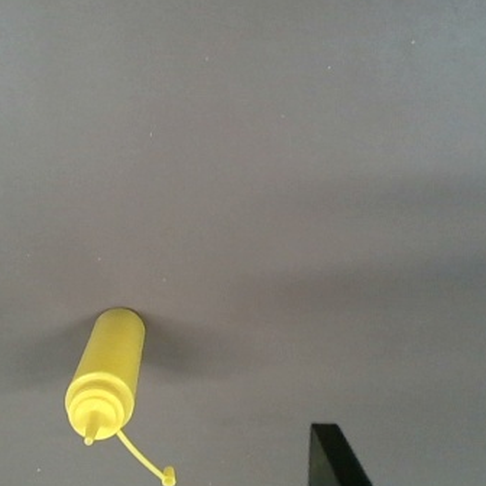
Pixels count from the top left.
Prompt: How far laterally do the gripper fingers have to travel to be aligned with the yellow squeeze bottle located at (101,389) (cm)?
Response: left by 4.4

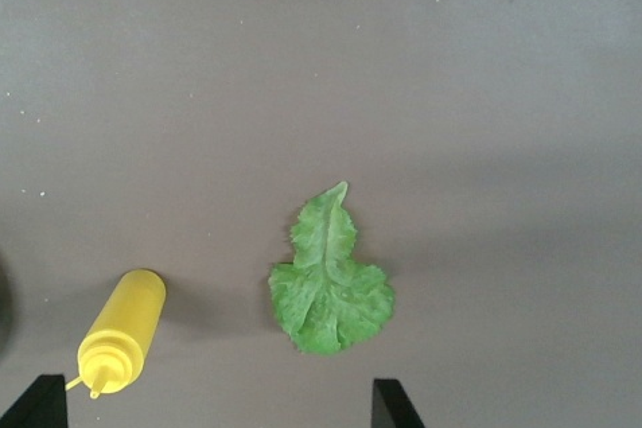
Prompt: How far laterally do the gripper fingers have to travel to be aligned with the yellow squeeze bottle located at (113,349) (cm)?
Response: left by 8.8

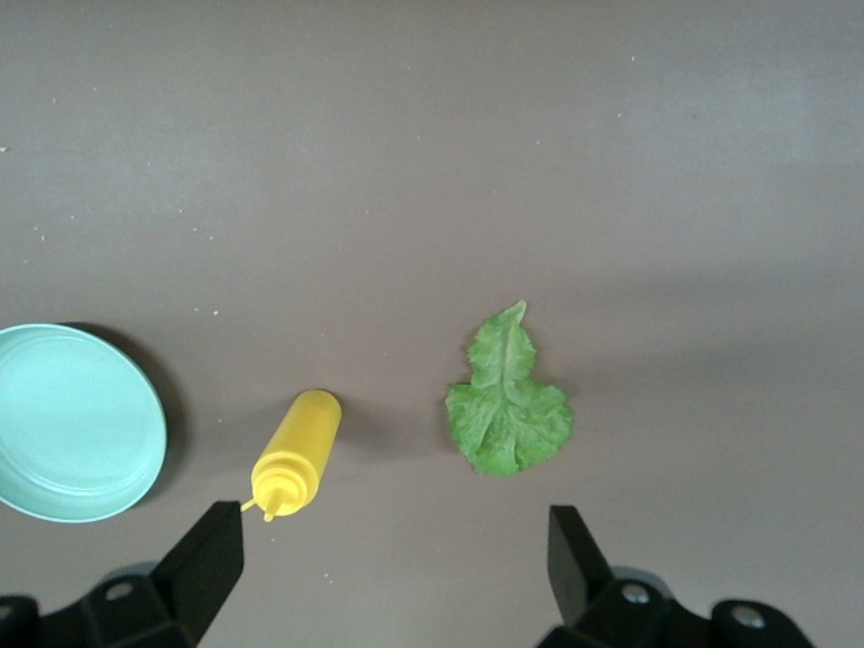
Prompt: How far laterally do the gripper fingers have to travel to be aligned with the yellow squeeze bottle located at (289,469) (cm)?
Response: left by 8.7

